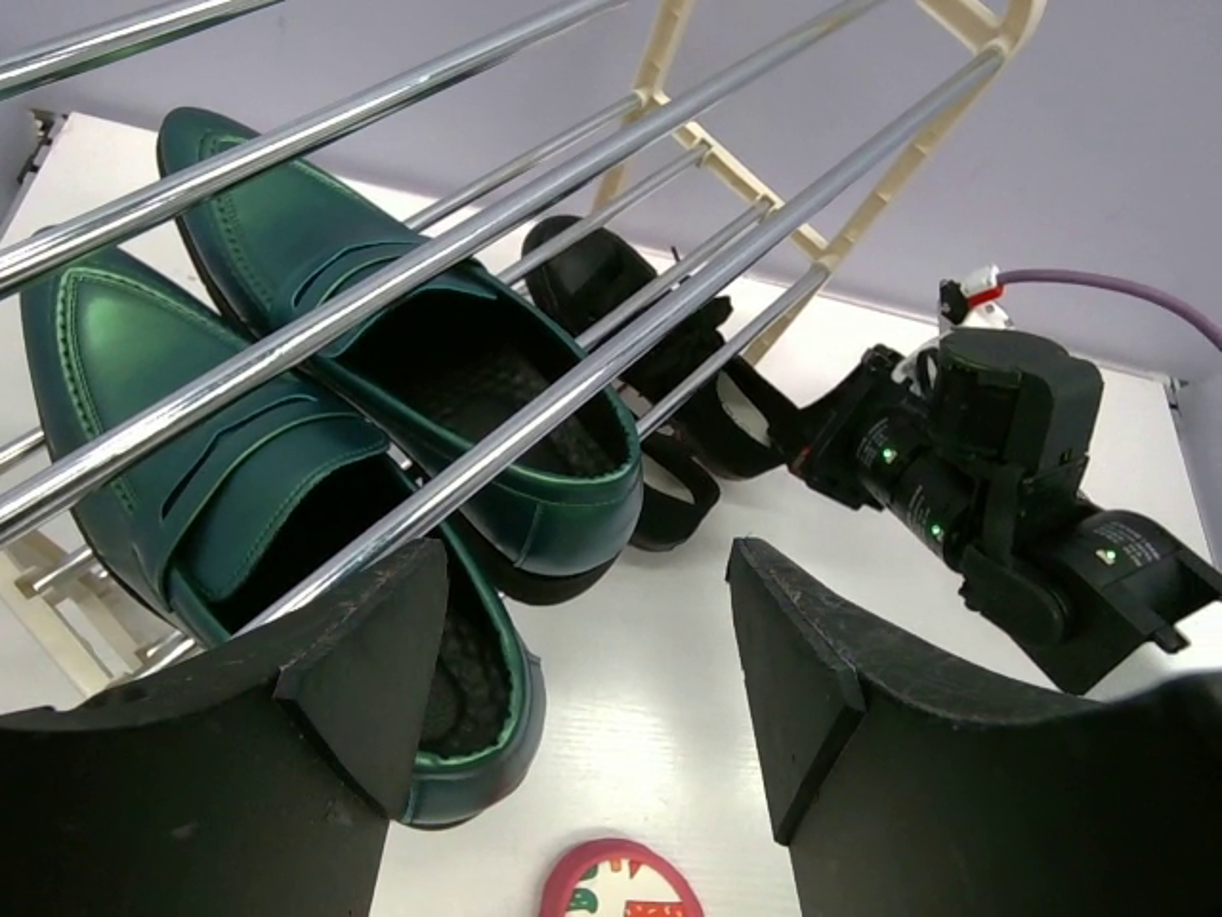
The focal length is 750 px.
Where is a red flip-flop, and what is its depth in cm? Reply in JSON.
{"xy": [608, 877], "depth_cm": 45.4}
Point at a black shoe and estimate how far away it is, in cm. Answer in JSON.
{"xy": [728, 419], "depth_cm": 53.8}
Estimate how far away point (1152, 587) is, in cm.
32.5
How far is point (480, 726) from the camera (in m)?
0.240
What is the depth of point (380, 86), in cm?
24.2
